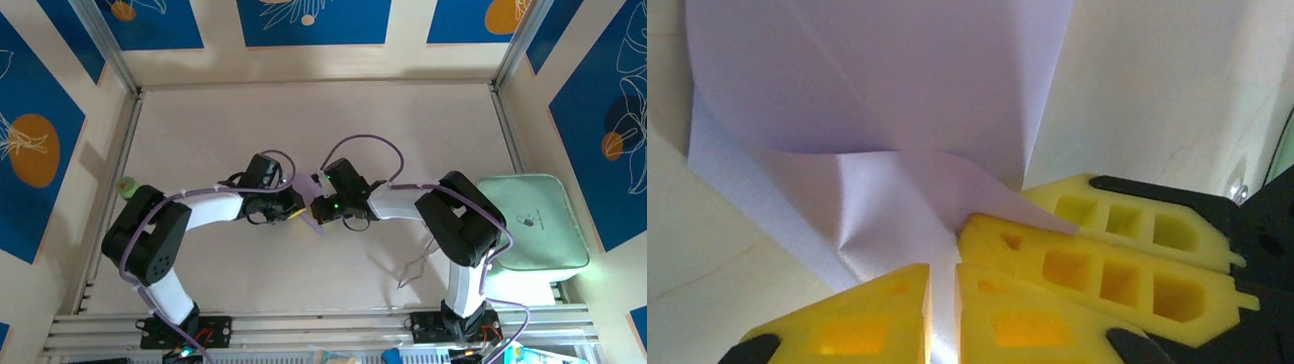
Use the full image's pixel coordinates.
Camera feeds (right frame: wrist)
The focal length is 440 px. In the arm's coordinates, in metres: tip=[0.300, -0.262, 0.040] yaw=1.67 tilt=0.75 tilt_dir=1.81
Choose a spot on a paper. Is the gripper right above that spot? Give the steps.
Paper: at (890, 21)
Where the gripper would land: (885, 244)
Offset right in the image ≈ 0.006 m
Offset up in the image ≈ 0.053 m
Image right, in the arm's axes = (cos(yaw), sin(yaw)) = (cos(1.67), sin(1.67)) = (-0.099, 0.995)
Image up, in the arm's axes = (-sin(yaw), cos(yaw)) = (-0.995, -0.099)
Move = offset right · image right + offset up · image up = 0.006 · (-0.099, 0.995) + 0.053 · (-0.995, -0.099) = (-0.053, 0.001) m
Target = tip + move = (0.300, -0.262) + (-0.053, 0.001) = (0.247, -0.261) m
Length of the move = √((-0.053)² + 0.001²) = 0.053 m
Lined up (within 0.02 m)? 0.053 ≥ 0.02, so no
